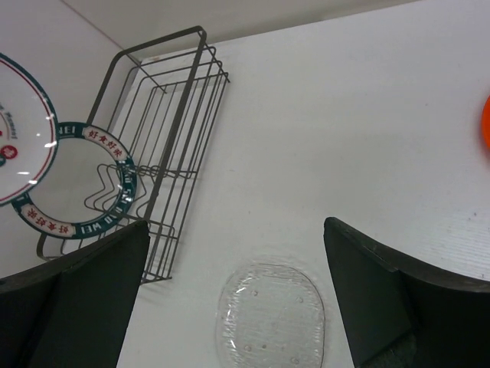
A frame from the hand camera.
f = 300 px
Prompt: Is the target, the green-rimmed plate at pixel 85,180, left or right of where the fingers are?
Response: left

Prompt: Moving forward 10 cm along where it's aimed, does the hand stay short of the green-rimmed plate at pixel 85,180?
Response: yep

